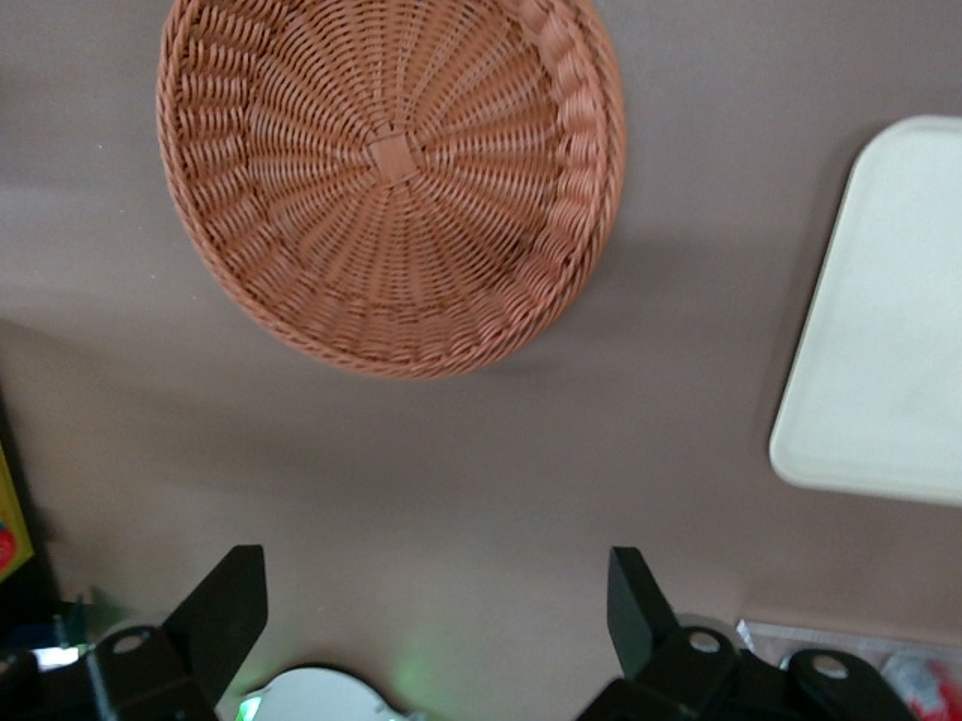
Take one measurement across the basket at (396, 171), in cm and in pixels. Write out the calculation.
True size ≈ 28.9 cm
Opposite edges: (170, 189), (620, 189)
Size in pixels = 620 − 170 = 450 px
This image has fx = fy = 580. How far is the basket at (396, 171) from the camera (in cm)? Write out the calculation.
Distance from the camera = focal length × true size / size in pixels = 580 × 28.9 / 450 = 37.2 cm
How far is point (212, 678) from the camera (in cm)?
12.0
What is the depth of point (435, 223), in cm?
41.4
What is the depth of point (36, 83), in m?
0.420
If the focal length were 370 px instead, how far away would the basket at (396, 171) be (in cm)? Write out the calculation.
Distance from the camera = focal length × true size / size in pixels = 370 × 28.9 / 450 = 23.8 cm
